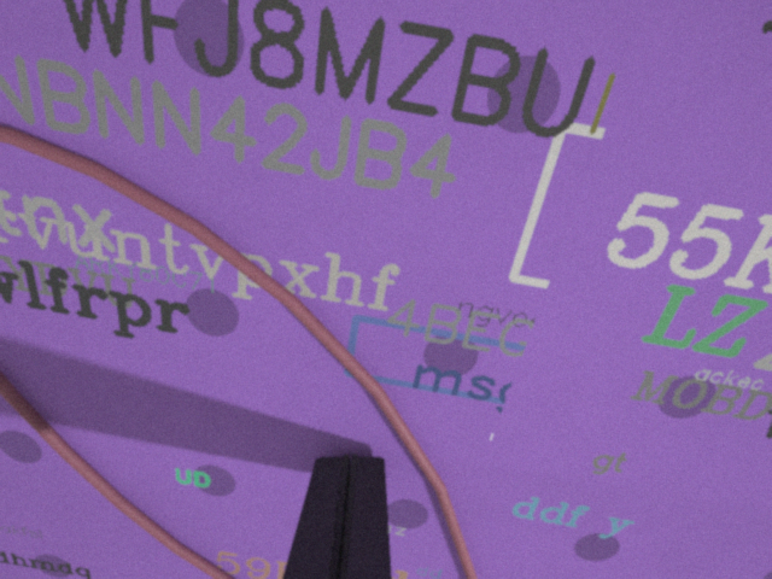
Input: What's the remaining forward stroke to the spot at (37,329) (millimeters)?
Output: 7 mm.
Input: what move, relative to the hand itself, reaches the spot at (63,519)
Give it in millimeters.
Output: 87 mm to the left, then 30 mm down, then 6 mm forward.
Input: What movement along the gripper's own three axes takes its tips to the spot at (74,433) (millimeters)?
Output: 73 mm to the left, then 5 mm up, then 6 mm forward.
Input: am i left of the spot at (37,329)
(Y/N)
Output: N.
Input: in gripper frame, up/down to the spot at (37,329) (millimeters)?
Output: 36 mm up.
